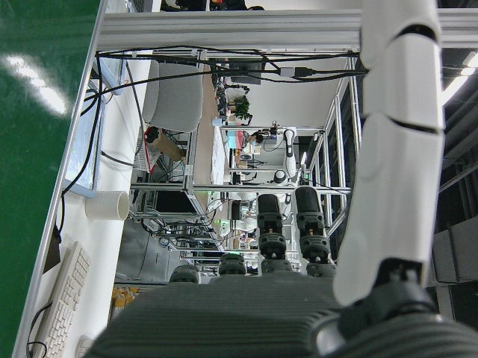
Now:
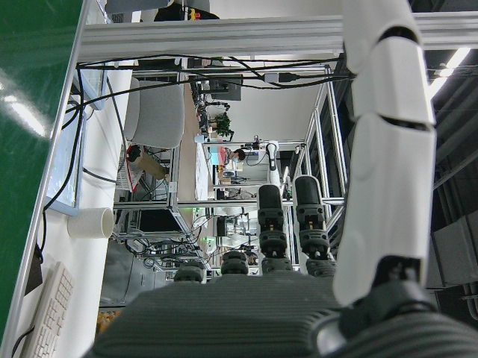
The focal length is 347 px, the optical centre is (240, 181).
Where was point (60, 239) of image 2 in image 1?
[78, 220]
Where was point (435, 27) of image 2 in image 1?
[460, 24]
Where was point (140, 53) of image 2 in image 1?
[158, 43]
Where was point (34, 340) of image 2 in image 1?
[52, 315]
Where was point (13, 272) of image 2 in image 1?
[31, 260]
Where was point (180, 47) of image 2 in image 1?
[198, 38]
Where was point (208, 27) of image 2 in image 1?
[228, 19]
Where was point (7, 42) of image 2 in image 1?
[27, 41]
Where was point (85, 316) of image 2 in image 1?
[100, 293]
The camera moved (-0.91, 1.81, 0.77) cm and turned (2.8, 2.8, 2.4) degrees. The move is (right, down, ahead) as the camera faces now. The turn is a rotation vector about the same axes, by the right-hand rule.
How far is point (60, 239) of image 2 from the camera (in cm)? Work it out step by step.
Same point in image 1: (78, 220)
Lens distortion: small
Corrected for the turn = (78, 220) rotated by (-2.8, -2.8, -2.4) degrees = (58, 246)
Disparity in y = 246 − 239 = 7 px, too small to triangulate
Estimated depth ≈ 88.3 cm
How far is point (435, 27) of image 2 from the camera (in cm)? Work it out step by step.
Same point in image 1: (460, 24)
Lens distortion: small
Corrected for the turn = (460, 24) rotated by (-2.8, -2.8, -2.4) degrees = (427, 40)
Disparity in y = 40 − 27 = 13 px
Pixels from centre = 40 − 181 = -141 px
Depth = (focal length × move down − pixels from centre × move ahead) ÷ disparity = (347 × 1.81 − (-141) × 0.77) ÷ 13 = (628.07 − (-108.57)) ÷ 13 = 736.64 ÷ 13 = 56.7 cm
